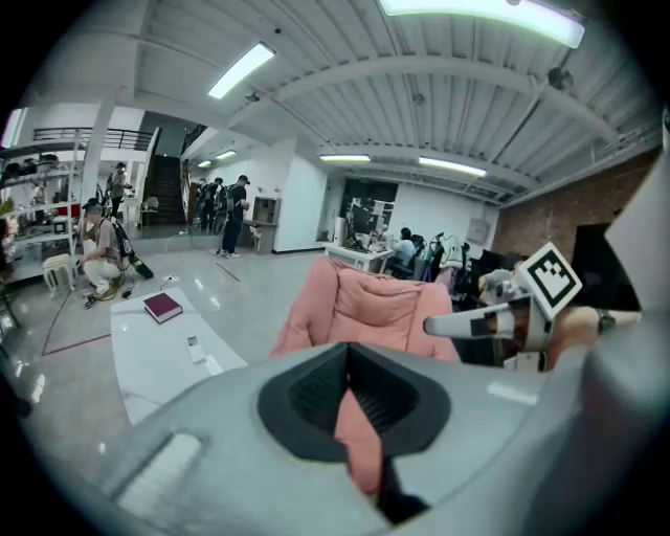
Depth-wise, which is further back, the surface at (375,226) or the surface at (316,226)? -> surface at (316,226)
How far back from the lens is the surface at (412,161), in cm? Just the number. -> 315
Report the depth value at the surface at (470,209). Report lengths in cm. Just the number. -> 341
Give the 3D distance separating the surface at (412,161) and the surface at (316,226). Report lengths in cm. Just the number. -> 307
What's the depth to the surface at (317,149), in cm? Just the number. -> 347
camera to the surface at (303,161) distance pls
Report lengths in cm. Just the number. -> 329
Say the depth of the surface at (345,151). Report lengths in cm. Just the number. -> 319
